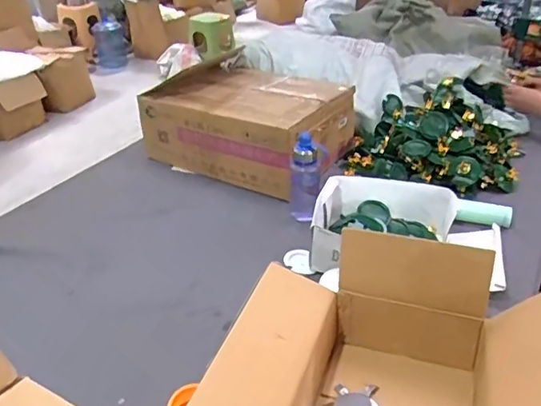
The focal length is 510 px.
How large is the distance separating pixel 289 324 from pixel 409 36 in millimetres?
1690

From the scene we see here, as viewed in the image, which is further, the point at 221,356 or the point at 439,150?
the point at 439,150

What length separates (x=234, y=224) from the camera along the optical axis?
1277mm

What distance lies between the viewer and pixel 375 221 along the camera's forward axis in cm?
113.6

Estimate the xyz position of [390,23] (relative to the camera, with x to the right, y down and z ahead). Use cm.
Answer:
(51.0, -76.5, 216.7)

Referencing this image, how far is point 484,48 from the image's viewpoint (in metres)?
1.77

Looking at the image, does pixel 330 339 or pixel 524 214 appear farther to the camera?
pixel 524 214

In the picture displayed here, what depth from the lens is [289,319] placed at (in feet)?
2.56

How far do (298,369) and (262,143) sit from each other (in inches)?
27.64

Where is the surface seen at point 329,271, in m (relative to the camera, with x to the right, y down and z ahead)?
(0.118, 0.138, 1.025)

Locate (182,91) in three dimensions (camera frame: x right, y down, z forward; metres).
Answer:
(-0.263, -0.335, 1.526)

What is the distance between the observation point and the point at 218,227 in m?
1.27

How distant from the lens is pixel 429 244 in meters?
0.76

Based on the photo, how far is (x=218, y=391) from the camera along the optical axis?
0.64 metres

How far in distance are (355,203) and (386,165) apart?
21.7cm

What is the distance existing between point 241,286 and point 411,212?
17.00 inches

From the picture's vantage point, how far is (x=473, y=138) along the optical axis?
1335 mm

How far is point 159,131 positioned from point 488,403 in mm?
1139

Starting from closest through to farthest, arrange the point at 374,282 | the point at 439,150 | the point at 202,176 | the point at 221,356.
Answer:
the point at 221,356 < the point at 374,282 < the point at 439,150 < the point at 202,176

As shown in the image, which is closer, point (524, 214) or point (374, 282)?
point (374, 282)

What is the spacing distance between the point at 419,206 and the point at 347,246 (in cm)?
41.6

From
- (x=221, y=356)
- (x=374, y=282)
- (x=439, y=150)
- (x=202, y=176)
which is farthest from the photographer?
(x=202, y=176)

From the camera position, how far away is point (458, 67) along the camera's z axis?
1708 millimetres
